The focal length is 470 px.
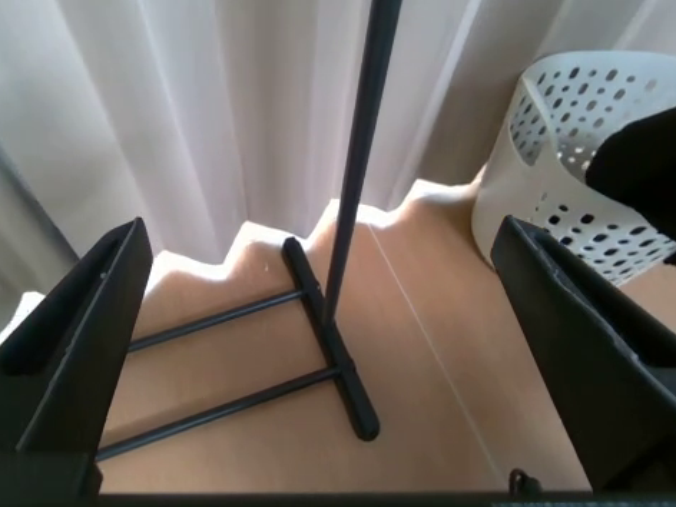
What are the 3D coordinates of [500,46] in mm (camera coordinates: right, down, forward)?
(260, -335, 781)

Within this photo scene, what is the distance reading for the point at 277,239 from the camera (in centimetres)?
97.4

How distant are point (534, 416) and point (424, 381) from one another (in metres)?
0.194

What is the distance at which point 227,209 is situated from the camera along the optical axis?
32.81 inches

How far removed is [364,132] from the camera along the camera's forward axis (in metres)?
0.449

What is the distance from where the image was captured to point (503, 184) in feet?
2.796

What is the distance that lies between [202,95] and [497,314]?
68.2cm

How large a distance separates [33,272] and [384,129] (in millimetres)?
648

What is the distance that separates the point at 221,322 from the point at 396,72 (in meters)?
0.535

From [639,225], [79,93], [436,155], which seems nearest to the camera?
[79,93]

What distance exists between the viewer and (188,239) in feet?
2.732

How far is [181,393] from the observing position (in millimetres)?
795

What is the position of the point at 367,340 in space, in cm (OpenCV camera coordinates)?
(5.3, 16.2, 89.1)

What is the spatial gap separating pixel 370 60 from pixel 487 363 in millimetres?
669

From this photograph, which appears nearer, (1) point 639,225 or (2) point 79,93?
(2) point 79,93

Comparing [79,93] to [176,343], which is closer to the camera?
[79,93]

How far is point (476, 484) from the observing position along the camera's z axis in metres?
0.773

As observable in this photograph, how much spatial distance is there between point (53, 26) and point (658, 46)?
3.285 ft

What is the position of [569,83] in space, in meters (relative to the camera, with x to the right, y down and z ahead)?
(0.438, -0.325, 0.936)

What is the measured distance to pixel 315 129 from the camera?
0.710 m

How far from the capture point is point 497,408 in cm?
84.7

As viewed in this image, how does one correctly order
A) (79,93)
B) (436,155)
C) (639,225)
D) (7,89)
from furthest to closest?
(436,155) > (639,225) > (79,93) > (7,89)
